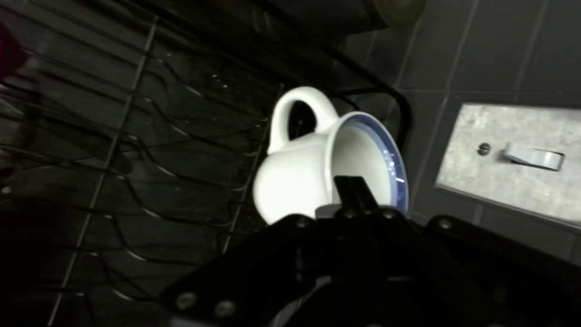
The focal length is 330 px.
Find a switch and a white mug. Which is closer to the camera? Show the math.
Switch: at (535, 156), depth ≈ 19.6 cm
White mug: at (302, 174), depth ≈ 22.7 cm
Compare the depths: 19.6 < 22.7
Answer: switch
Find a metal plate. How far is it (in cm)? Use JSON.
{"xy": [508, 184], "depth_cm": 20.6}
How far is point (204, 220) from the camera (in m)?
0.277
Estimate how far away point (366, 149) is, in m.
0.266
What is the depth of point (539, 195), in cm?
19.3
